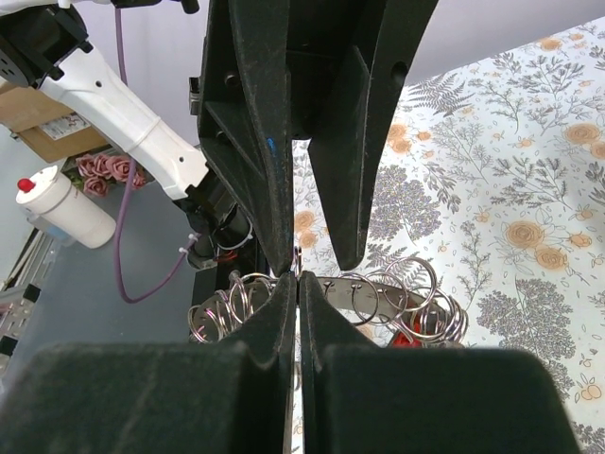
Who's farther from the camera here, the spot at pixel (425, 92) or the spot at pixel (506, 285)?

the spot at pixel (425, 92)

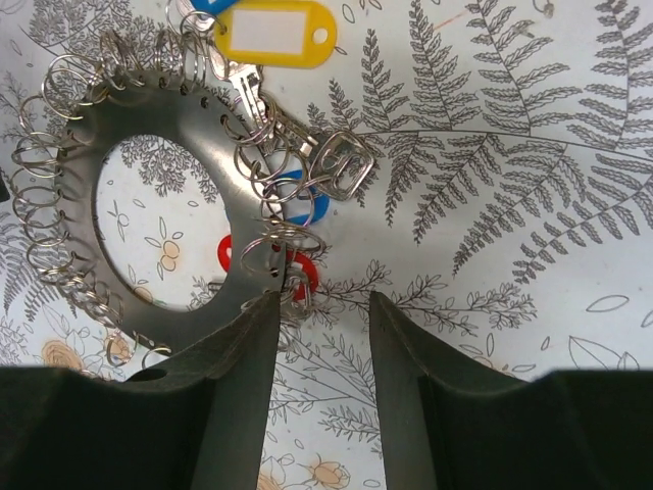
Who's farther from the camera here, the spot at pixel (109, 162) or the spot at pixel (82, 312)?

the spot at pixel (82, 312)

